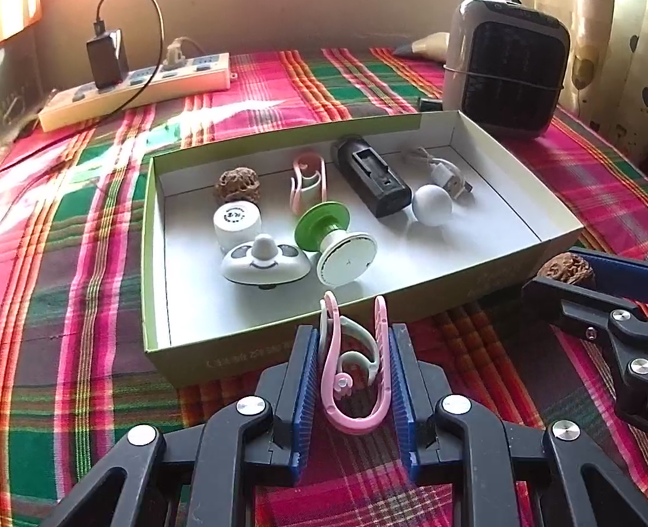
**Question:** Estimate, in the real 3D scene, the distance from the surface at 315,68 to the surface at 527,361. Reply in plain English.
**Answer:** I'd say 16.5 inches.

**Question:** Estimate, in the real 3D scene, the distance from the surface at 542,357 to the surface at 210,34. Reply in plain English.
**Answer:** I'd say 23.8 inches.

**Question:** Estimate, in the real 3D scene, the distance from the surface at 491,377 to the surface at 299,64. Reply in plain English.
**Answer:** I'd say 17.3 inches.

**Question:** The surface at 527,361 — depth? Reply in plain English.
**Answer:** About 6.4 inches.

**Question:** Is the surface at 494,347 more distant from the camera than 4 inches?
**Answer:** Yes.

